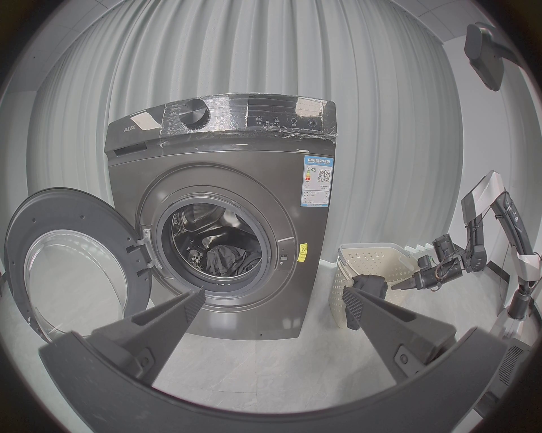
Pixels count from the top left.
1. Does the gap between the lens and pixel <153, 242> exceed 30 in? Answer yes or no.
No.
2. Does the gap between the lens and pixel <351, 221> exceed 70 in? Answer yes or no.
No.
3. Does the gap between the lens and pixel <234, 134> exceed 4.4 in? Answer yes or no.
Yes.
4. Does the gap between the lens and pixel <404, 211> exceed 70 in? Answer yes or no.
No.
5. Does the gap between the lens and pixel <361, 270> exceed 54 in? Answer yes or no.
No.
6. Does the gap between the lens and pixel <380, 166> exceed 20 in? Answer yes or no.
Yes.
